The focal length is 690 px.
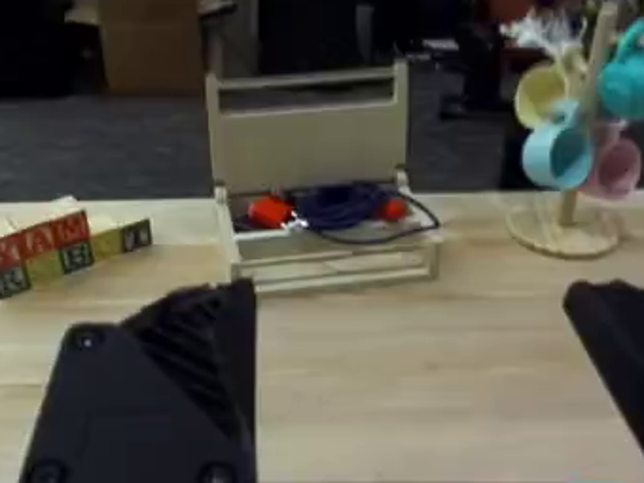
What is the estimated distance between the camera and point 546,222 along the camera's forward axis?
69.5 centimetres

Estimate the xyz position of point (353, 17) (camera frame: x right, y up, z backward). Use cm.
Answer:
(14.1, 104.5, -325.9)

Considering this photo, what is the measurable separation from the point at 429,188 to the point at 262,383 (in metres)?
2.156

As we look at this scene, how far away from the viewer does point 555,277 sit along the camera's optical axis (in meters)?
0.634

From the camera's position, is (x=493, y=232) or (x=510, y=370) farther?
(x=493, y=232)

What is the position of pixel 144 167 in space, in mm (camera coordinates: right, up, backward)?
(-690, 288, -2631)

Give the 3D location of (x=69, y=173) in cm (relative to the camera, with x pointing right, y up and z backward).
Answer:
(-97.7, 26.4, -258.7)

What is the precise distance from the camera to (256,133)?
628 mm

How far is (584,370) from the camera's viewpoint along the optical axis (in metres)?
0.537

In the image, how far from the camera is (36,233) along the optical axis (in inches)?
22.51

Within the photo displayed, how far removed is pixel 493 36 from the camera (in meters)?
1.532

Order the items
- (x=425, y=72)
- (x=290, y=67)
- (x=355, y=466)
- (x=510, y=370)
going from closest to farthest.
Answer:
(x=355, y=466) → (x=510, y=370) → (x=290, y=67) → (x=425, y=72)

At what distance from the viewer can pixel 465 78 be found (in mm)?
3464

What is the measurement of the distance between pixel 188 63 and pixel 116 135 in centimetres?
54.1

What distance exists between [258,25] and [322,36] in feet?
1.042

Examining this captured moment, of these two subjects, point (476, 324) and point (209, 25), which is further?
point (209, 25)

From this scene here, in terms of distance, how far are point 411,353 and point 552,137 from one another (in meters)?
0.226

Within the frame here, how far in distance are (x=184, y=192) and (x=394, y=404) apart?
2.084 meters

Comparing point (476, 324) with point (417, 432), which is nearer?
point (417, 432)

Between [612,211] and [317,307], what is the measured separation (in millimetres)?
339

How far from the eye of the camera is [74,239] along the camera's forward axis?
600mm

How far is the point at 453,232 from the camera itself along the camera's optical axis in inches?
27.20

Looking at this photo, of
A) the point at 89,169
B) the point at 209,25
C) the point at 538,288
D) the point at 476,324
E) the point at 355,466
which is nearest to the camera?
the point at 355,466
